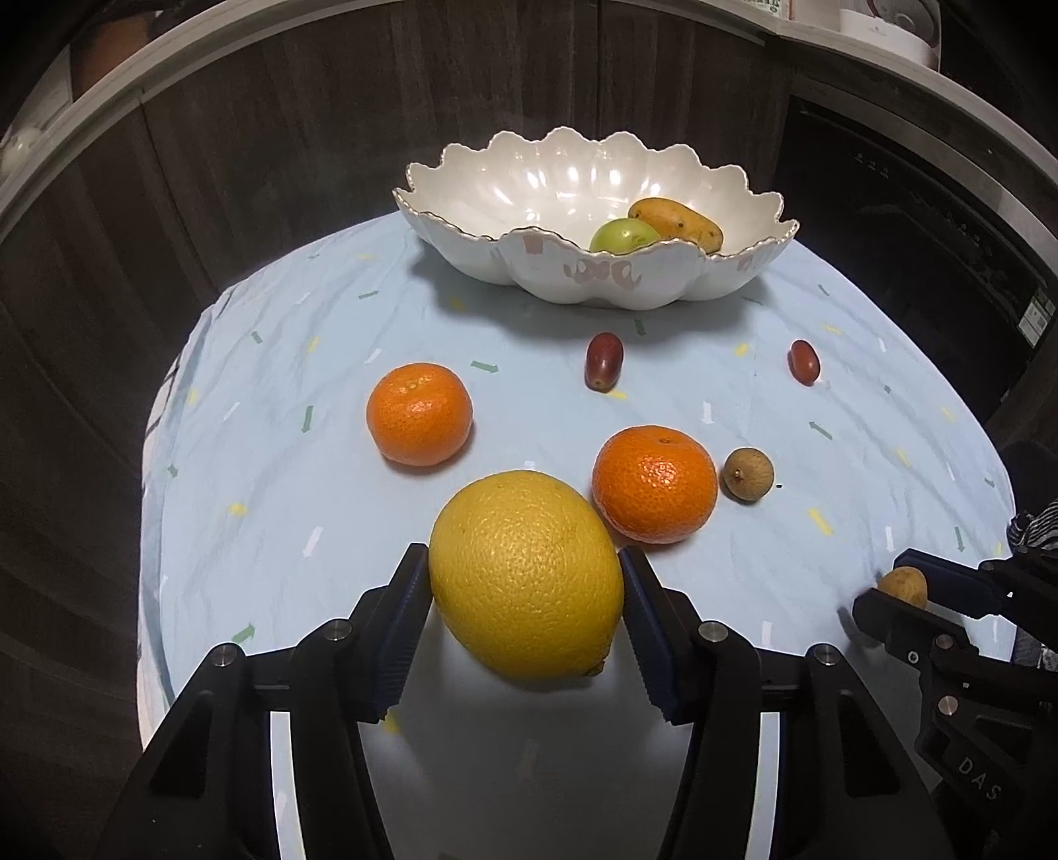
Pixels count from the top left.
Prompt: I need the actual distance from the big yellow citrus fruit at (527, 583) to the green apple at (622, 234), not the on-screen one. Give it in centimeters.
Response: 19.6 centimeters

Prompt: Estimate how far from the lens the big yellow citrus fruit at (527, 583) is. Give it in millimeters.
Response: 91 millimeters

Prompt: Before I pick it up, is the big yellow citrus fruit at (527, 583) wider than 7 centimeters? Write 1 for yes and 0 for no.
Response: 0

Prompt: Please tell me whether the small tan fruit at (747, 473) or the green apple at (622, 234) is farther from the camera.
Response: the green apple

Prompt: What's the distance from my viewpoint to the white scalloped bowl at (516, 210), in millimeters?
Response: 312 millimeters

